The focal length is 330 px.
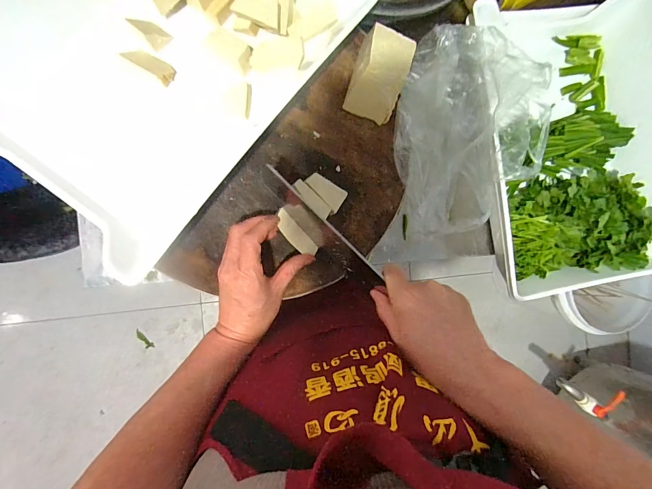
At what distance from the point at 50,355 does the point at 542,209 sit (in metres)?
1.454

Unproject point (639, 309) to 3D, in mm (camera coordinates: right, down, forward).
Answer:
(996, 207, 1054)

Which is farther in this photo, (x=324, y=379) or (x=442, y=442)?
(x=324, y=379)

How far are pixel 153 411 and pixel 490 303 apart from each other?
1.203 metres

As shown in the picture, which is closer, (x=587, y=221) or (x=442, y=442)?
(x=442, y=442)

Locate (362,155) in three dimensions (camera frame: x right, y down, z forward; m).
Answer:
(0.046, -0.113, 0.421)

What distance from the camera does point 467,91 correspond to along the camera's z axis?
1.437ft

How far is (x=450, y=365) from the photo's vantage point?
28.1 centimetres

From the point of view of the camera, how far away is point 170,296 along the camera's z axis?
120.9 cm

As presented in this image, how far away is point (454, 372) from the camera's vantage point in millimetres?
279

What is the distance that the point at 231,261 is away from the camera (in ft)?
1.127

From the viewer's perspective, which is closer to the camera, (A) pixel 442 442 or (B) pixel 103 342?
(A) pixel 442 442

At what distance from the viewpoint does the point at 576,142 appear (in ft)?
1.589

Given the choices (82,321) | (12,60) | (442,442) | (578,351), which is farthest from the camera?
(578,351)

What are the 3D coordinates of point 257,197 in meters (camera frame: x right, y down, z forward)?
(-0.084, -0.058, 0.405)

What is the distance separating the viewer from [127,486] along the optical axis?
267mm

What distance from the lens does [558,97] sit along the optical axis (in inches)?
19.87

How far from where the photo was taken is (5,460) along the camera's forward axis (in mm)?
1083

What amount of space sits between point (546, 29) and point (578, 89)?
0.340 ft

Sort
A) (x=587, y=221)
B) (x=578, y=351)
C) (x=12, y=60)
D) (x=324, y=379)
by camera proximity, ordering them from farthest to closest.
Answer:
(x=578, y=351), (x=587, y=221), (x=12, y=60), (x=324, y=379)

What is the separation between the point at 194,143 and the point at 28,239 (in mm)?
542

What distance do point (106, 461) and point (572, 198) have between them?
2.026 ft

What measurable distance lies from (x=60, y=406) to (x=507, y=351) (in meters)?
1.619
